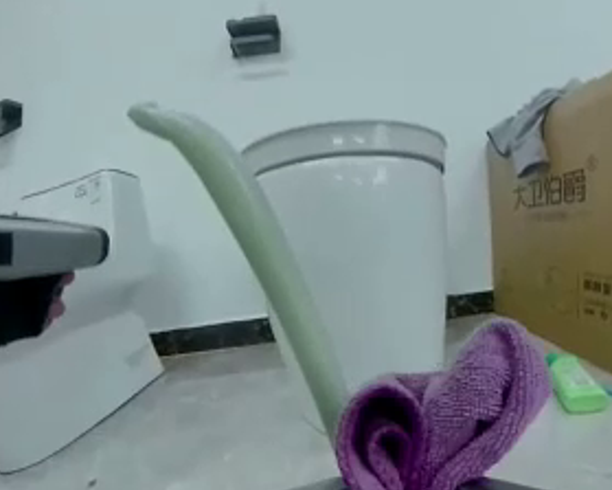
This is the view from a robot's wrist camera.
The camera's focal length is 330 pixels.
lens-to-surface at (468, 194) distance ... 44.2 inches.
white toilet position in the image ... (356, 238)
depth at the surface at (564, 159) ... 25.0 inches.
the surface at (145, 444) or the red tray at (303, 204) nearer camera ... Not visible.
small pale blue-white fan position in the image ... No small pale blue-white fan in view.
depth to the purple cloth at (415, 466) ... 3.1 inches.
